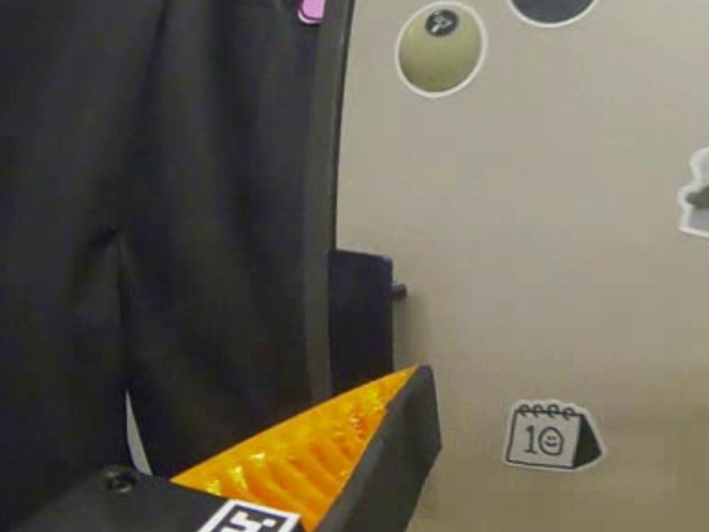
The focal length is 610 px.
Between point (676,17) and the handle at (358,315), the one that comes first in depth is point (676,17).
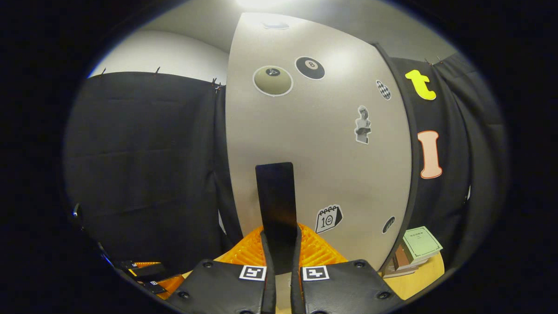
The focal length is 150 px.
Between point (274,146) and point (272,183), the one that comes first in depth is point (272,183).
